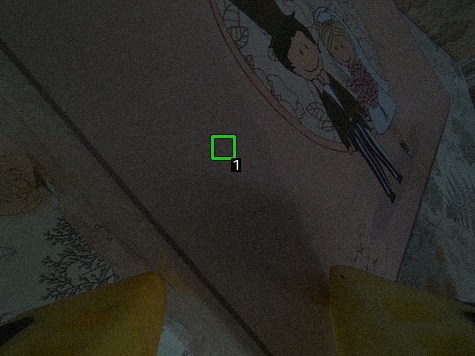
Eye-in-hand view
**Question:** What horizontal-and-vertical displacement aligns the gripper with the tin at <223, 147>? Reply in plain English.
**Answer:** About 0.7 cm to the left and 4.3 cm up.

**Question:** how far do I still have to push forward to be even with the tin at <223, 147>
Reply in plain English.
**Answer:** Around 1.1 cm to go.

